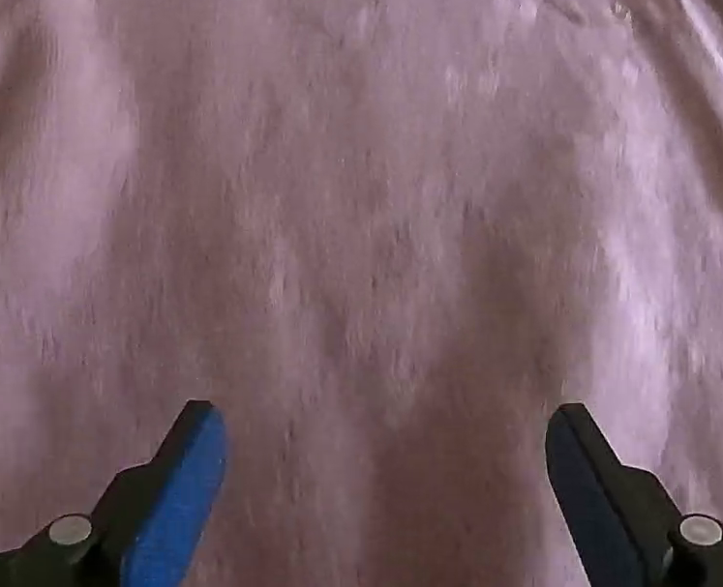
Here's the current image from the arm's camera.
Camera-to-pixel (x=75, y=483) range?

13.4 centimetres

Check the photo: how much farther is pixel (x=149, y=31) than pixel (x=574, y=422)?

9.2 centimetres

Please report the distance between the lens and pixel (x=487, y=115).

19.6 centimetres

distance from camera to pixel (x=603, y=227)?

18.6 centimetres

